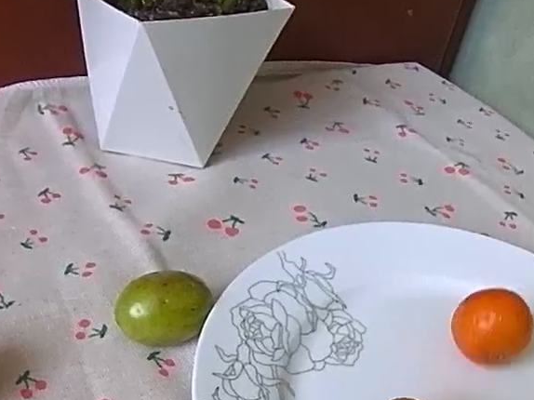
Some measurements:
To get to the white pot at x=169, y=86, must the white plate at x=334, y=325 move right or left in the picture?
left
Which horizontal direction does the green fruit at x=164, y=308 take toward the white plate at x=334, y=325 in this image, right or left?
right
In screen terms, is the white plate at x=334, y=325 up or down from the white pot at x=169, y=86?
down
